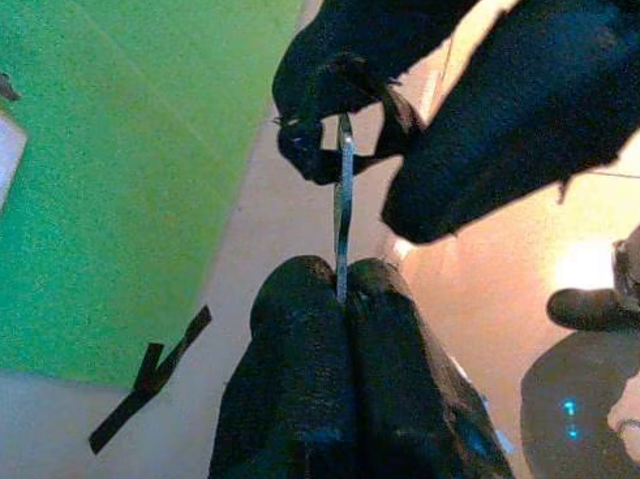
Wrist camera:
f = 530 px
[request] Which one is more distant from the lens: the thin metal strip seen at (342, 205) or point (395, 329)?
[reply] The thin metal strip seen at (342, 205) is further away.
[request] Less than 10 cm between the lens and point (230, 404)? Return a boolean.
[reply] True
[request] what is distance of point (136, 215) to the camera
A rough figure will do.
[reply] Roughly 32 cm from the viewpoint.
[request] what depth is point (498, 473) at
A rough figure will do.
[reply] 6 cm or so.
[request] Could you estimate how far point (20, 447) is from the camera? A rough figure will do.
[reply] Roughly 27 cm from the viewpoint.
